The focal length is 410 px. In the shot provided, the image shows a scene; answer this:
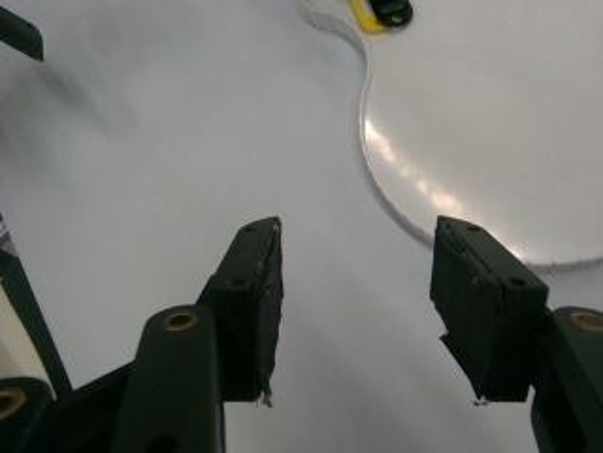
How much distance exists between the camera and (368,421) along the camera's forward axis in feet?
0.634

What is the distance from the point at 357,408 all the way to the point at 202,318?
150 mm

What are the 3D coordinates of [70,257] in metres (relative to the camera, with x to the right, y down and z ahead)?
(-0.162, 0.022, 0.296)

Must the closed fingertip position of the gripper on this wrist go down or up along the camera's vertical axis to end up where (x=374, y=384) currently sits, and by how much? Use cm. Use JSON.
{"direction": "down", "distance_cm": 6.8}

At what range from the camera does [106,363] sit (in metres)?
0.258

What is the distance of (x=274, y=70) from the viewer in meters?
0.277

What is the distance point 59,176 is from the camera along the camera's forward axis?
32.5 centimetres

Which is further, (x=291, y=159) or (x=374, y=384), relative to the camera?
(x=291, y=159)

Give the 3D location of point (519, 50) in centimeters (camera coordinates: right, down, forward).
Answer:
(11.5, -9.3, 20.9)

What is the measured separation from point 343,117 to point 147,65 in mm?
176

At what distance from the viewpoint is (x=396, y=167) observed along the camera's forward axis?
211 mm

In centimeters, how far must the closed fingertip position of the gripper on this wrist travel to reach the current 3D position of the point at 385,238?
10.8

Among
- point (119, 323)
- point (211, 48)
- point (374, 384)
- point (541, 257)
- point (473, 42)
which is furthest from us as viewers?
point (211, 48)

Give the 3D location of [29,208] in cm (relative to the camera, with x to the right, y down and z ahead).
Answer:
(-21.1, -1.4, 32.7)

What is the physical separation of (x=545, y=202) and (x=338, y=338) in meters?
0.119

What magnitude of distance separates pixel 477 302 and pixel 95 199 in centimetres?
29.3

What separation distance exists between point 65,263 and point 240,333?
0.882ft

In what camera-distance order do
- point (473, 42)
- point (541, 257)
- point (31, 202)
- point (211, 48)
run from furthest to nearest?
point (31, 202), point (211, 48), point (473, 42), point (541, 257)

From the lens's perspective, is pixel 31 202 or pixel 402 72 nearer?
pixel 402 72

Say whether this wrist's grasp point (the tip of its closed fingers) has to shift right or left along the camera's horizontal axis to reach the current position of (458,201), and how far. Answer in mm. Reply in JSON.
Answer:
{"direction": "right", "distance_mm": 62}

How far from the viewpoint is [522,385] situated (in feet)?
0.244

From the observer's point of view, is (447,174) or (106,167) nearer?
(447,174)

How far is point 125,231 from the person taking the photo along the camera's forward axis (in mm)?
284

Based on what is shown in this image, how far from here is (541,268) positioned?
0.179 m

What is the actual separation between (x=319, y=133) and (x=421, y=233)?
0.092 m

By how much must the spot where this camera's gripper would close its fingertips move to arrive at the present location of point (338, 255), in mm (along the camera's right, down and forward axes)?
(5, 7, 111)

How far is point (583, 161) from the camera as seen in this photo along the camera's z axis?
180 mm
